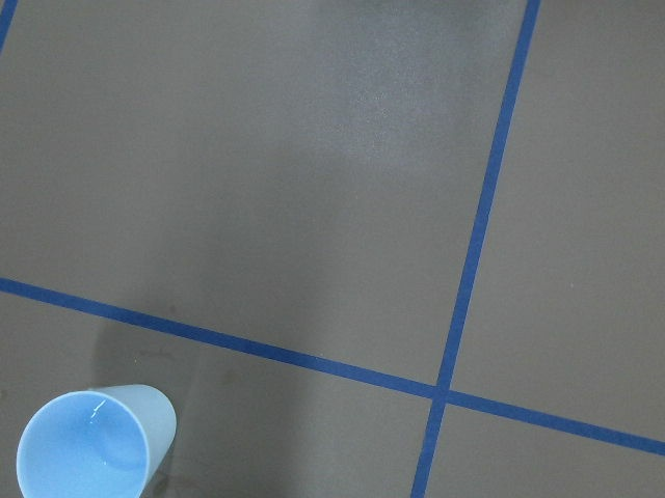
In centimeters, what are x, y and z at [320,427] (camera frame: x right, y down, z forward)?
(-0.9, 13.2, 34.8)

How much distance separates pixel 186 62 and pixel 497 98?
0.24 metres

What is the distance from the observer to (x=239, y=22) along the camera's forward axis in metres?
0.37

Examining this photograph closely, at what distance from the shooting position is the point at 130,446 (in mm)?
342

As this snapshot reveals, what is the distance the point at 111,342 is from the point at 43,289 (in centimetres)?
6.5

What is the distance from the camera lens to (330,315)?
1.163 ft

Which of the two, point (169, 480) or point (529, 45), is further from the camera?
point (529, 45)

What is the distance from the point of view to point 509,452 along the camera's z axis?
348 millimetres

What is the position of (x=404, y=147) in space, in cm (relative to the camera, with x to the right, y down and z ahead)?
(5.5, -7.6, 36.5)

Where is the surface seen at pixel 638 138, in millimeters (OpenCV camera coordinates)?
(234, -83, 365)

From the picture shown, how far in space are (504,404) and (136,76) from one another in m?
0.37

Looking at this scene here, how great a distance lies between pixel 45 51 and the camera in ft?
1.22

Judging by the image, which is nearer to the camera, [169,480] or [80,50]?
[169,480]

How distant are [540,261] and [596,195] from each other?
0.220 feet

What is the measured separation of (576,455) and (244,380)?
24.8 centimetres

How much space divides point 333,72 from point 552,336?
0.849ft

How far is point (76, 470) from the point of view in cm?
31.3

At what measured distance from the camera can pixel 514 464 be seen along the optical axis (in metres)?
0.35

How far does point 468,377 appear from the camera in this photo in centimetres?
35.1

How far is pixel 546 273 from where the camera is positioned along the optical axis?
35.7cm
